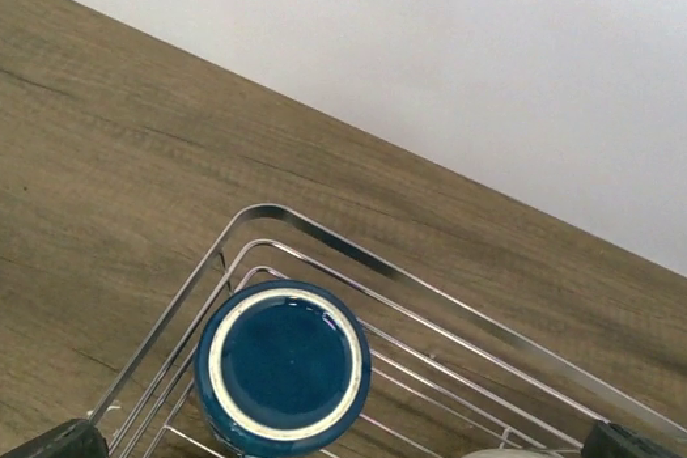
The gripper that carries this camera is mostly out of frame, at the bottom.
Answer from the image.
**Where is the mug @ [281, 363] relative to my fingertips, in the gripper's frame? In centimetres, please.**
2.8 centimetres left, then 6.8 centimetres down, then 12.3 centimetres forward

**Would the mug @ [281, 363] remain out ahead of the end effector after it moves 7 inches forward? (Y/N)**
N

